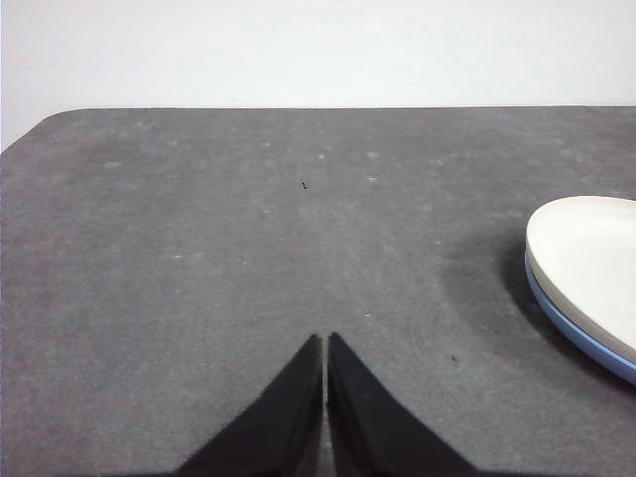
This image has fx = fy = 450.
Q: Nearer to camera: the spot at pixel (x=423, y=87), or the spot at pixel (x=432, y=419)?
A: spot at pixel (x=432, y=419)
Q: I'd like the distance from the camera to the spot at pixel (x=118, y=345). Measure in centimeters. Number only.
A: 28.7
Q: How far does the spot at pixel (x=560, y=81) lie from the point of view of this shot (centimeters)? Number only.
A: 74.1
